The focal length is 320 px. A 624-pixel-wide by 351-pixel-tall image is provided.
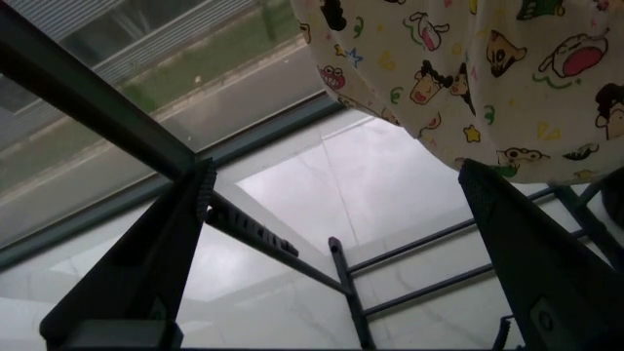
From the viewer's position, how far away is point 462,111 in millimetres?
364

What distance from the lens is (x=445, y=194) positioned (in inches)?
42.41

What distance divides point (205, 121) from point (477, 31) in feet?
4.372

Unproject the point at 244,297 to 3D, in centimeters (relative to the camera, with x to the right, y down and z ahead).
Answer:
(-23.4, 43.5, 114.9)

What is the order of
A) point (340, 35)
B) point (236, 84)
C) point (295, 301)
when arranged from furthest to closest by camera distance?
point (236, 84), point (295, 301), point (340, 35)

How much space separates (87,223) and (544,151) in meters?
1.882

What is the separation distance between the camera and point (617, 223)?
2.828 ft

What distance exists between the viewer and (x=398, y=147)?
1.223 meters

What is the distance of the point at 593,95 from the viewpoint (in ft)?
0.948

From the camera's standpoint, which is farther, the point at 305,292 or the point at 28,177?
the point at 28,177

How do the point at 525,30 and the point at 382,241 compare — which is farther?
the point at 382,241

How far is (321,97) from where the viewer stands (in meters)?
1.419

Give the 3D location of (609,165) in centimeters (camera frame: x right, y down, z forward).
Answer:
(34.8, -1.4, 36.4)

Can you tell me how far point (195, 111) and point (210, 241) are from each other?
0.565 meters

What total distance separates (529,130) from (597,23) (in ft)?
0.342

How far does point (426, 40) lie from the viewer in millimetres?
323

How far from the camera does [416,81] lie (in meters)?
0.376

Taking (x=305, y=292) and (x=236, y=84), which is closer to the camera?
(x=305, y=292)

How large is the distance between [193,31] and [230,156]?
1.871 feet

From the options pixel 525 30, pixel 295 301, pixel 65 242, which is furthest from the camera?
pixel 65 242

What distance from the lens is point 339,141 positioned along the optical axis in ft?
4.378

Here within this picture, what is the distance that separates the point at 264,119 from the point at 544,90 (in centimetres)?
128.3

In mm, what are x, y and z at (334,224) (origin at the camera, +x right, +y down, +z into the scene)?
(95, 175, 1176)
